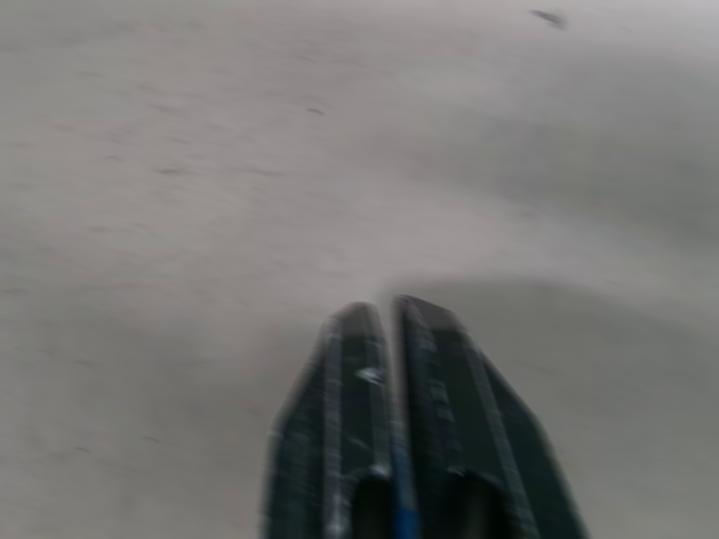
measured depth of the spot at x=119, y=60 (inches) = 6
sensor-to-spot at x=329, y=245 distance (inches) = 5
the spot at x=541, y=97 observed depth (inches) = 5
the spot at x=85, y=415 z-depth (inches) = 4
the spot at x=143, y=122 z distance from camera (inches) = 5
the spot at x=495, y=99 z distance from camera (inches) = 5
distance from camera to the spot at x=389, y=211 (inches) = 5
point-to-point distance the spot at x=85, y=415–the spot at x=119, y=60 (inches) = 4
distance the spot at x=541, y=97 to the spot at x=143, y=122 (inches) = 4
